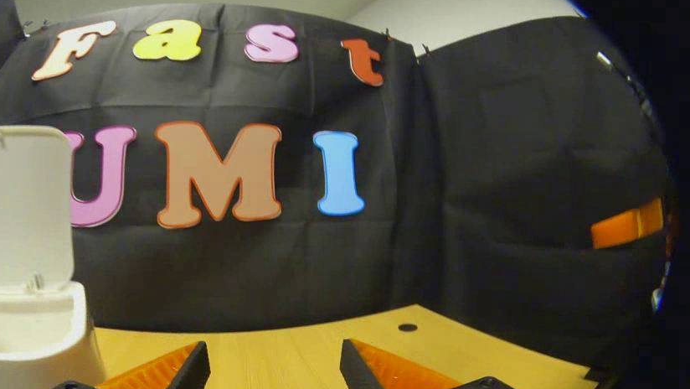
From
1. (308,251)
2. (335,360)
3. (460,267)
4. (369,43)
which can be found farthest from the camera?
(369,43)

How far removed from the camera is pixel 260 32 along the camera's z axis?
730 mm

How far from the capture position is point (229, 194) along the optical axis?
0.626 m

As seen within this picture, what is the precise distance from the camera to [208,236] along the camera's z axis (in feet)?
1.942

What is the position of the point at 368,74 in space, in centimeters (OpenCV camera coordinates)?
(11.3, -51.0, 90.9)

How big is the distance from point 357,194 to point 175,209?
522mm

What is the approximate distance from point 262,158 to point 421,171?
53.7 centimetres

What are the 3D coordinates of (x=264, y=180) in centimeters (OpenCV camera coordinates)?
(-21.4, -4.4, 68.3)

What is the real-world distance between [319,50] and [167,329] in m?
1.129

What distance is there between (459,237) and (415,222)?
173mm

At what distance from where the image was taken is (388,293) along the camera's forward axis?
0.842 m

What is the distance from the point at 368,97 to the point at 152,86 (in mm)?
690

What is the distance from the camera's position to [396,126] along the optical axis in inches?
34.60

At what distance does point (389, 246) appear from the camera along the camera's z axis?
850mm

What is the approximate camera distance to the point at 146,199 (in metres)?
0.509

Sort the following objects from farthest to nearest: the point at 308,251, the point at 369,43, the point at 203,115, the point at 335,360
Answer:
the point at 369,43, the point at 308,251, the point at 203,115, the point at 335,360

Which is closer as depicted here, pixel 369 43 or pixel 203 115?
pixel 203 115

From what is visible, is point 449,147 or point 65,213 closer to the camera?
point 65,213

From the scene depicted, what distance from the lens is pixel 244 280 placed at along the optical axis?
63.4 centimetres

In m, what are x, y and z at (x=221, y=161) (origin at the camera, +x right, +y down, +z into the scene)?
(-0.311, -0.103, 0.620)

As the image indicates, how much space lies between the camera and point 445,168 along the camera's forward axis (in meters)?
0.934

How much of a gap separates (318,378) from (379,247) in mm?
510

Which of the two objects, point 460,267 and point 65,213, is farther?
point 460,267
